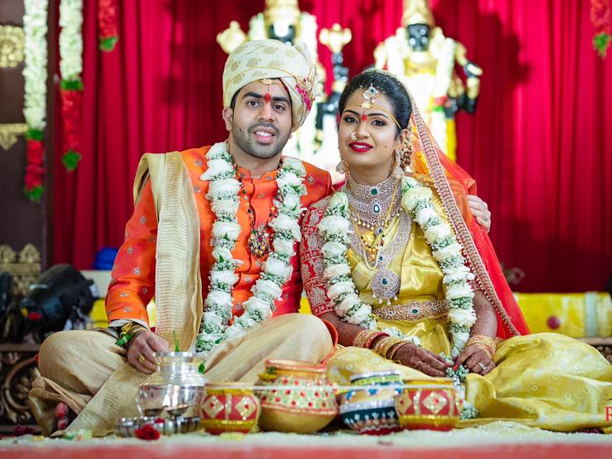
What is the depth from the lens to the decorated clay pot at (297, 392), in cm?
260.4
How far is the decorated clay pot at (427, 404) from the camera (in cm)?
260.4
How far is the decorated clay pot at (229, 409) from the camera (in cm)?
248.8
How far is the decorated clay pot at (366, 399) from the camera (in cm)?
267.6
